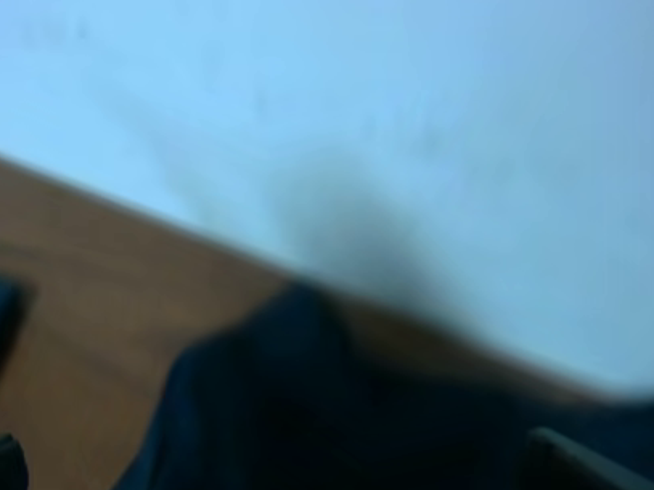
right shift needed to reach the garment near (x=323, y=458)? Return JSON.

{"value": true}

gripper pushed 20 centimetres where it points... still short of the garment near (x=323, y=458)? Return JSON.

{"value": false}

